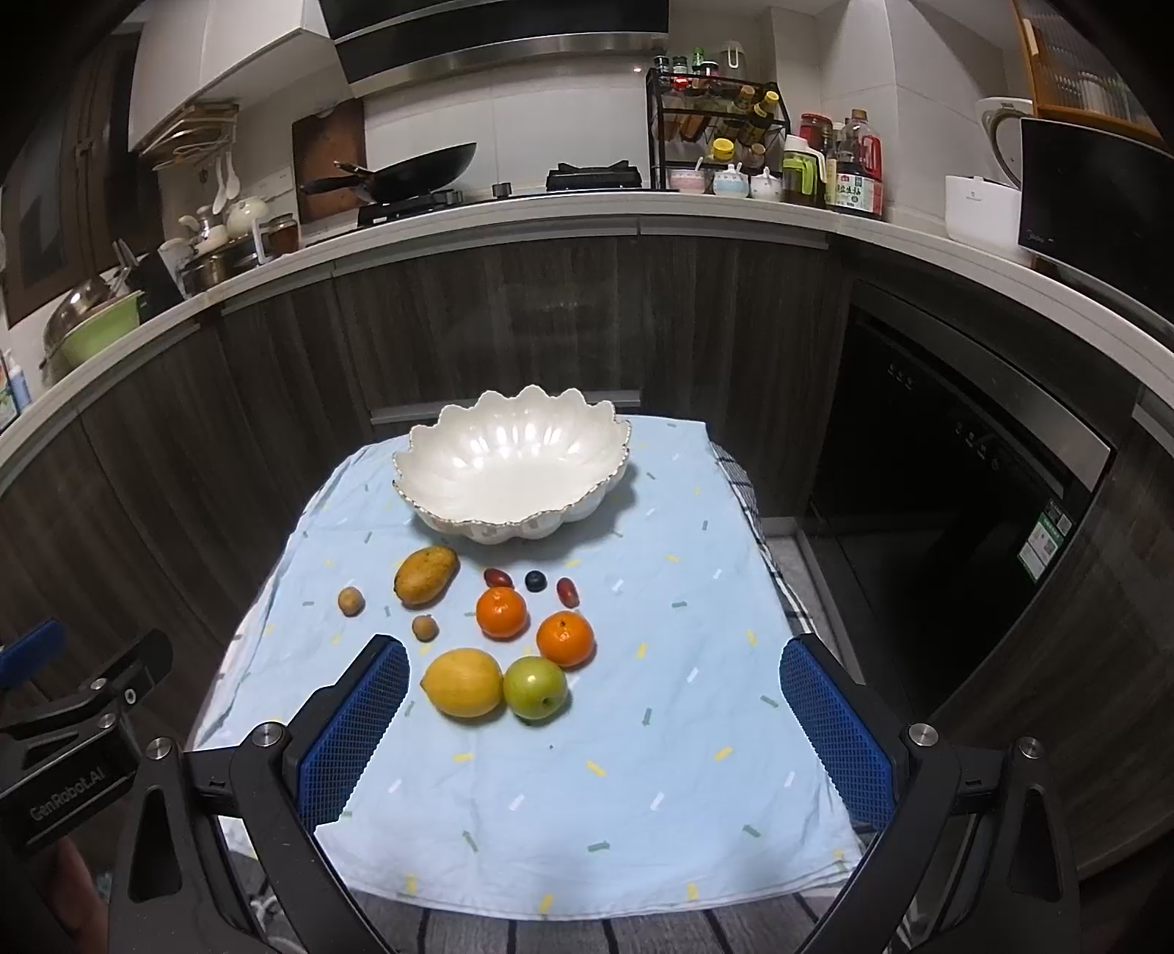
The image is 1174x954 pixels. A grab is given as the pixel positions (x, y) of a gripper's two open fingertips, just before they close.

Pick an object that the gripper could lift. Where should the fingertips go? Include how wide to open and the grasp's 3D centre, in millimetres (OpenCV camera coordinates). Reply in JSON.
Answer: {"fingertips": [[468, 629], [539, 608]], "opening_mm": 66, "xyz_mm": [-80, 101, 391]}

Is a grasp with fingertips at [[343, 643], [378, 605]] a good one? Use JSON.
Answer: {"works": false, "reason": "misses"}

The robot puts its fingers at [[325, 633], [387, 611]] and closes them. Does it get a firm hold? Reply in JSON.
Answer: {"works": false, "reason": "misses"}

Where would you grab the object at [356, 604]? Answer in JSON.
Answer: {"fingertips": [[324, 615], [383, 592]]}

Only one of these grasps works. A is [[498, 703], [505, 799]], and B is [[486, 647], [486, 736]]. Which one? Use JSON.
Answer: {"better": "B", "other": "finger_hits_object"}

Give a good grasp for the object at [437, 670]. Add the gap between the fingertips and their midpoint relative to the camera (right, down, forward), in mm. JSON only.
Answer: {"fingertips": [[491, 732], [492, 649]], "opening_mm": 77, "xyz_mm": [-79, 143, 326]}

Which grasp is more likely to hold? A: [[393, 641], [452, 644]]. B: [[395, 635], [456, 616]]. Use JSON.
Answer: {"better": "B", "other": "slips"}

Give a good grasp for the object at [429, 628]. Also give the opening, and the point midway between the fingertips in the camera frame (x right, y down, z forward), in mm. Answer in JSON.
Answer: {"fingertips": [[397, 627], [455, 632]], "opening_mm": 60, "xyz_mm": [-154, 114, 387]}

